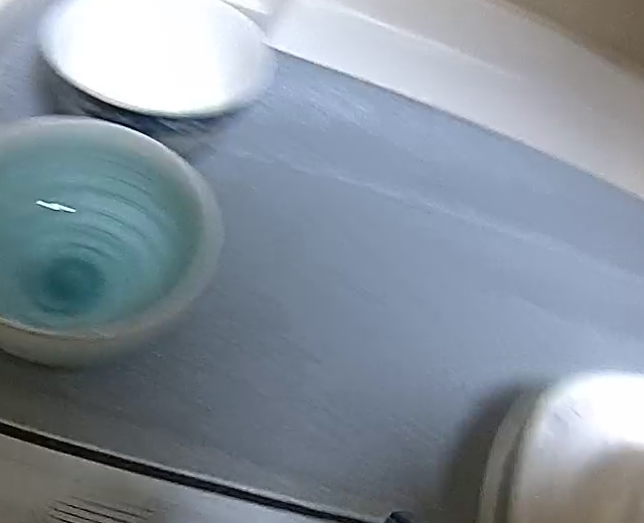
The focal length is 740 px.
The z-distance from the camera to point column 86, row 486 is 26.4 centimetres.
In this image, the depth of point column 178, row 32 is roughly 39.1 centimetres.
The direct distance between point column 537, row 284 and point column 178, row 32 works out to 24.6 centimetres.
Point column 572, row 353 sits 39.5 centimetres from the camera.
